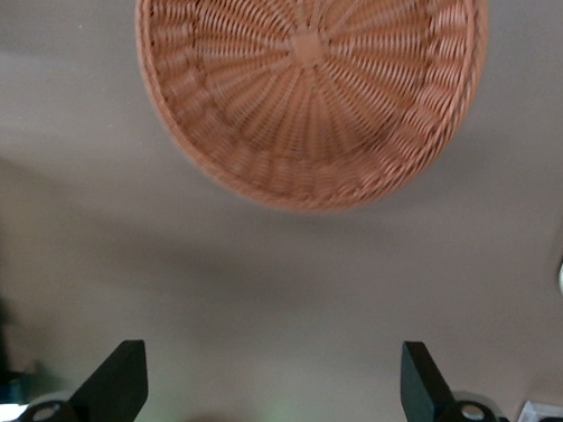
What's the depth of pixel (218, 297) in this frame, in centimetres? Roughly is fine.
54

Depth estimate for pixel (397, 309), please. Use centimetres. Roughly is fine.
50

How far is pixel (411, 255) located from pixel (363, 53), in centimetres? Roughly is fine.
22

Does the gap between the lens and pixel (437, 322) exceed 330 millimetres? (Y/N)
Y.

